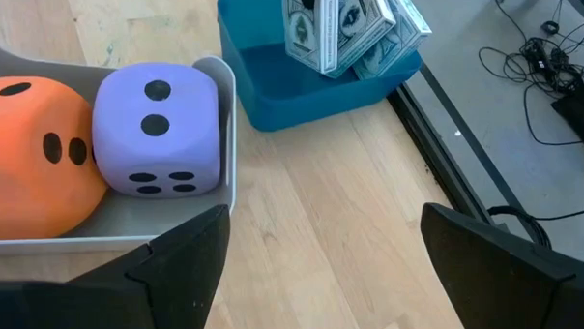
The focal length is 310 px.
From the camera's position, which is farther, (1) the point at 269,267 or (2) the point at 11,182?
(1) the point at 269,267

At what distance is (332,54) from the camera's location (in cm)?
29.2

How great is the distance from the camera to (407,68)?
0.333m

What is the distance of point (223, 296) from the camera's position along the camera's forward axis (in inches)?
9.72

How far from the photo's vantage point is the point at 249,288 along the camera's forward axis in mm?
254

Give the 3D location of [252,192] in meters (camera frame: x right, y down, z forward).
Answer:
(-0.036, 0.025, 0.289)

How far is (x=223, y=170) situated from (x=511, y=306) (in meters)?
0.204

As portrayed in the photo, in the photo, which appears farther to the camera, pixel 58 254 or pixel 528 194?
pixel 528 194

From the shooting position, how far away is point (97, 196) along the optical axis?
214mm

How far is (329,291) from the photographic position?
0.268 meters

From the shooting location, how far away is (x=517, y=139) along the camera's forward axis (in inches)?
65.43

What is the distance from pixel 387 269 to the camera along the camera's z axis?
0.289 metres

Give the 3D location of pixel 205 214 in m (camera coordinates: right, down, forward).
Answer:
(-0.026, 0.015, 0.095)

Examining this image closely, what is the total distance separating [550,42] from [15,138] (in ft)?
9.187

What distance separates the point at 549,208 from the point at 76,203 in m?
1.939

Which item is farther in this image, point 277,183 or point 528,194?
point 528,194

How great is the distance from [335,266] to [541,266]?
0.749 feet
